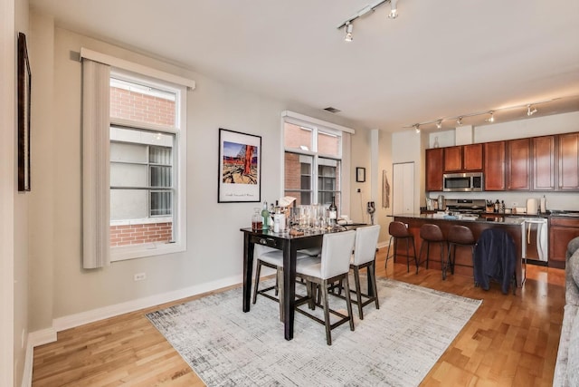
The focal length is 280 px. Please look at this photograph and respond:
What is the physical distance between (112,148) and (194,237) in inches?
52.3

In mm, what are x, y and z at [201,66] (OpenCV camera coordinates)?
(-1034, -1484, 3297)

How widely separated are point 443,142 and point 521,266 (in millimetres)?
3582

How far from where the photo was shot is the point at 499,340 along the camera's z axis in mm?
2418

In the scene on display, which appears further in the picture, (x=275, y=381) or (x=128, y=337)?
(x=128, y=337)

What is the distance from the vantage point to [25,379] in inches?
72.2

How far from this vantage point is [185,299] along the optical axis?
10.9ft

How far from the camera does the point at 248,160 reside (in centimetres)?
402

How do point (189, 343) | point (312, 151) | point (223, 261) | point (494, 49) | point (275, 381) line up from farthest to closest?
point (312, 151), point (223, 261), point (494, 49), point (189, 343), point (275, 381)

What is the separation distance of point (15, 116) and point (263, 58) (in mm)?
2257

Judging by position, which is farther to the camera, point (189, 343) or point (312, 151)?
point (312, 151)

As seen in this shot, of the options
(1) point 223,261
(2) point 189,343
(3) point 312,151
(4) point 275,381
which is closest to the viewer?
(4) point 275,381

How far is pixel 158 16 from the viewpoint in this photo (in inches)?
93.2

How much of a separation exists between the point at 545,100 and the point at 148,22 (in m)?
5.48

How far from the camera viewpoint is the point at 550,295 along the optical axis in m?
3.44

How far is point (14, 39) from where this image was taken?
139cm

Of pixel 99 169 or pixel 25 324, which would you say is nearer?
pixel 25 324

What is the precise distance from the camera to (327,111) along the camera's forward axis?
5.10m

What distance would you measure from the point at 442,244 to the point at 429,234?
44 cm

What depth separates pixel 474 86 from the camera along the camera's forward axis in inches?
150

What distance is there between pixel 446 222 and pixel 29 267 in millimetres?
5132

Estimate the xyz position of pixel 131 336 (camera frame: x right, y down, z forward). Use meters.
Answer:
(-1.39, 1.26, 2.47)

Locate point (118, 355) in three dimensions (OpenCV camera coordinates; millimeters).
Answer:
(-1330, 1263, 2193)
